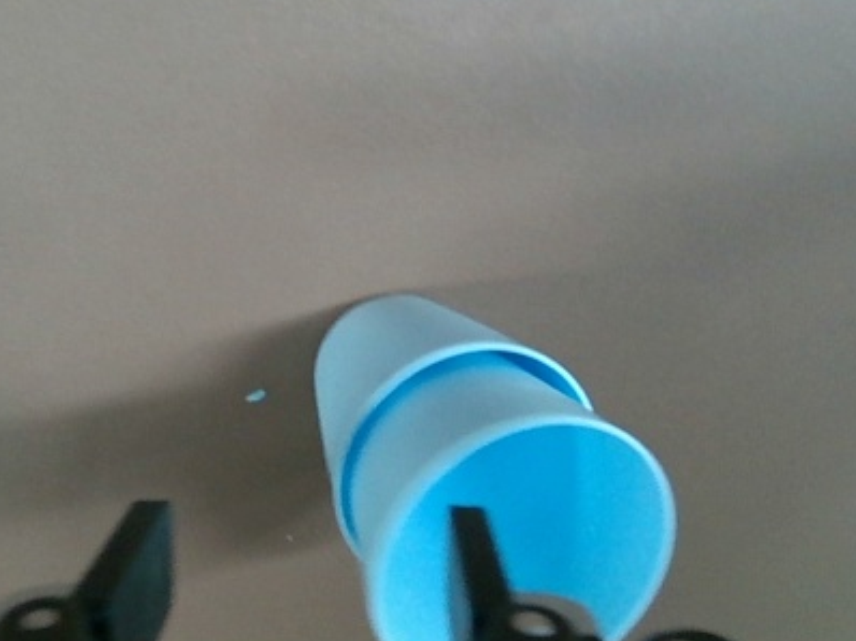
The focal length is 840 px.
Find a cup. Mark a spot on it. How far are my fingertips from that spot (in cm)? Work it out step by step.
Where the fingertips would meet: pixel (307, 576), depth ≈ 16.4 cm
Cup: pixel (446, 414), depth ≈ 19.9 cm
Ahead = object depth - fingertip depth = 19.9 - 16.4 = 3.5 cm
Right of the fingertips ≈ 3.1 cm
Down from the fingertips ≈ -2.6 cm
Straight-line distance = √(ahead² + right² + down²) = √(3.5² + 3.1² + (-2.6)²) = 5.3 cm
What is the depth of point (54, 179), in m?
0.26
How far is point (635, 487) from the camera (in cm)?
21.0
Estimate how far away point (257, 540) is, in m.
0.31
